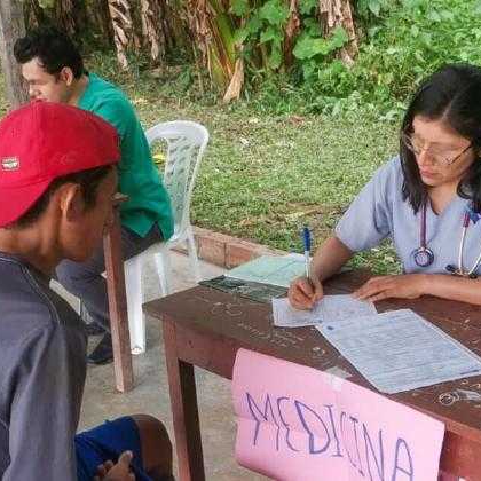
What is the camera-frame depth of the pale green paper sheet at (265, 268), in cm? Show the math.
Opposite edges: (225, 274), (306, 270)
Physical size across the line of sight ≈ 23.0 cm
Apparent size = √((306 − 225)² + (274 − 270)²) = 81 px
Focal length ≈ 820 px
Distance from the camera = focal length × physical size ÷ apparent size = 820 × 23.0 ÷ 81 = 232.8 cm
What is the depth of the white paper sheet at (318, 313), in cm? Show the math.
Opposite edges: (271, 315), (376, 310)
Physical size across the line of sight ≈ 25.8 cm
Apparent size = √((376 − 271)² + (315 − 310)²) = 105 px
Distance from the camera = focal length × physical size ÷ apparent size = 820 × 25.8 ÷ 105 = 201.5 cm
